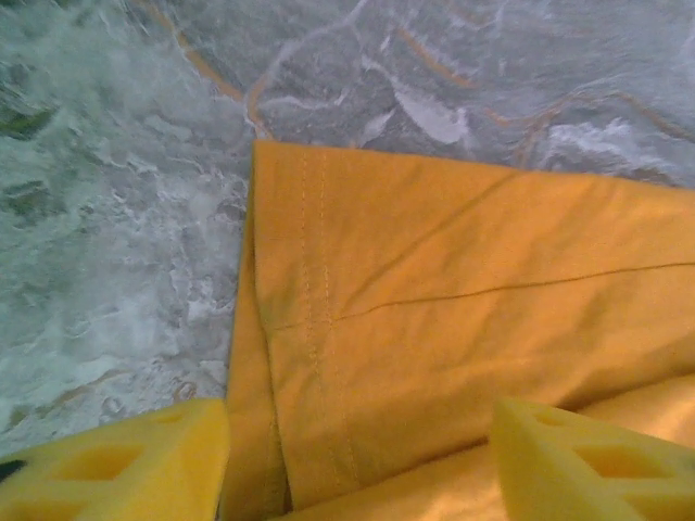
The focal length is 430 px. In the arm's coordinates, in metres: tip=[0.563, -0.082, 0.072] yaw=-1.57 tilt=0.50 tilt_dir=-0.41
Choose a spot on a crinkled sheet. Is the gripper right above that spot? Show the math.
Crinkled sheet: at (109, 239)
Spot straight below the gripper: (328, 368)
Gap right in the picture ≈ -0.065 m
Gap up in the picture ≈ 0.042 m
Picture right, in the arm's axes = (cos(yaw), sin(yaw)) = (cos(-1.57), sin(-1.57)) = (0.001, -1.000)
Picture up, in the arm's axes = (-sin(yaw), cos(yaw)) = (1.000, 0.001)
Move = gap right × picture right + gap up × picture up = -0.065 × (0.001, -1.000) + 0.042 × (1.000, 0.001) = (0.042, 0.065) m
Target = tip + move = (0.563, -0.082) + (0.042, 0.065) = (0.605, -0.017) m
Length of the move = √(0.042² + 0.065²) = 0.077 m
Lined up (within 0.02 m)? 0.077 ≥ 0.02, so no
